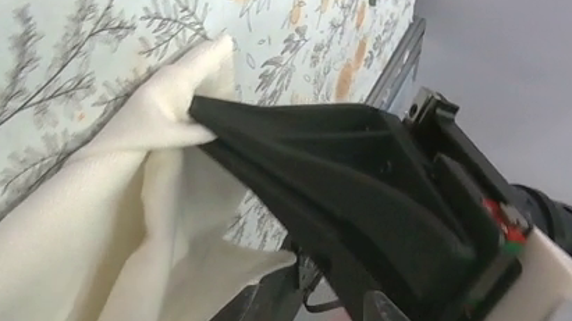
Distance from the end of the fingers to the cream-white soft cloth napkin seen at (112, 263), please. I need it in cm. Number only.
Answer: 8.8
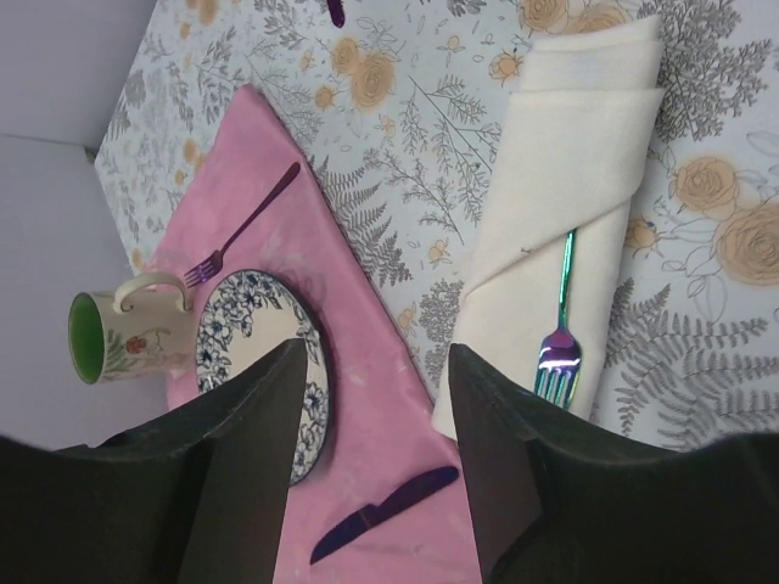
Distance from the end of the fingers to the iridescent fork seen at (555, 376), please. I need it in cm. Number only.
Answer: 16.9
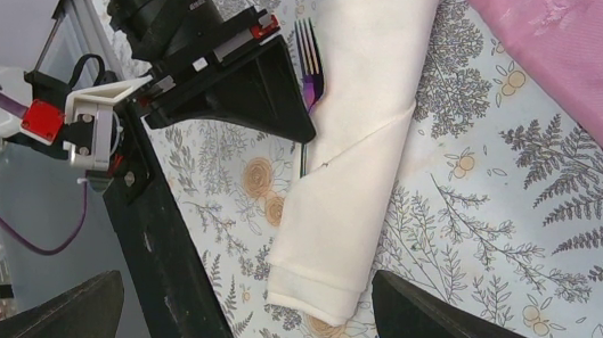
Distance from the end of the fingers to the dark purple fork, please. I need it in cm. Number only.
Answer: 24.8
